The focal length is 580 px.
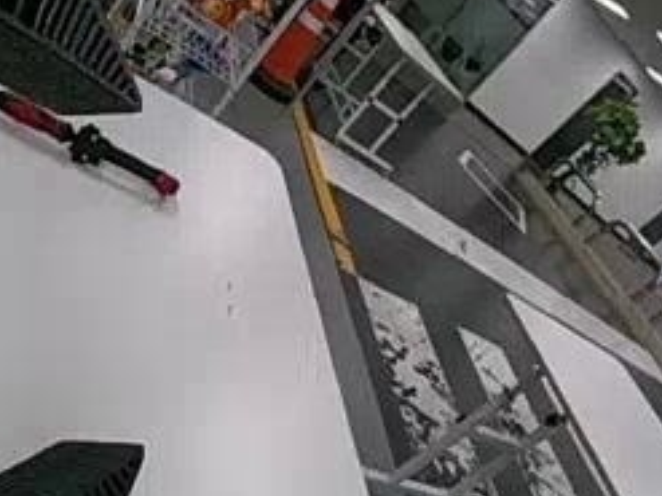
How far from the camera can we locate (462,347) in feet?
9.470

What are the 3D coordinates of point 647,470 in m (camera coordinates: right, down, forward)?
(0.669, 0.471, 1.179)

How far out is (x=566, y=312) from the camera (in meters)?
4.834

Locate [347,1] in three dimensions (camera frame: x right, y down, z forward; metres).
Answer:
(0.108, -1.588, 3.818)

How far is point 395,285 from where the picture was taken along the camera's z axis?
2882mm

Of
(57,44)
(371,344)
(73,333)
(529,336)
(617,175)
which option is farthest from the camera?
(617,175)

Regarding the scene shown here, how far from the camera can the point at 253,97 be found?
3395 millimetres

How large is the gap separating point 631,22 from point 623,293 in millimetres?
3223

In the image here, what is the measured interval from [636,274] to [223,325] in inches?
292.55

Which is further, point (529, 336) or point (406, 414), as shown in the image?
point (406, 414)

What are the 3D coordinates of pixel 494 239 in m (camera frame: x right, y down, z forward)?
(1.388, -0.065, 4.893)

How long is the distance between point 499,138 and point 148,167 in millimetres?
7444

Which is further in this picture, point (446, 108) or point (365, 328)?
point (446, 108)

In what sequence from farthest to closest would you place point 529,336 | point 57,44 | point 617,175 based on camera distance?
point 617,175 > point 529,336 > point 57,44

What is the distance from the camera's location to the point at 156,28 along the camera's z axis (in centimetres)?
134.9

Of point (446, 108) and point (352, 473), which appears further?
point (446, 108)

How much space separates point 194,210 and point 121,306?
8.66 inches

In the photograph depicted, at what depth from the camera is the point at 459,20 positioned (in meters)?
7.193

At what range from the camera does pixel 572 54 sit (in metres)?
7.163

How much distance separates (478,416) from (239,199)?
1009mm

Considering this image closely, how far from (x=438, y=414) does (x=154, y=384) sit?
196.6 centimetres

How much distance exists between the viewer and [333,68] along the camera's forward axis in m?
4.417

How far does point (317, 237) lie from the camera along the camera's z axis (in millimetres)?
2694
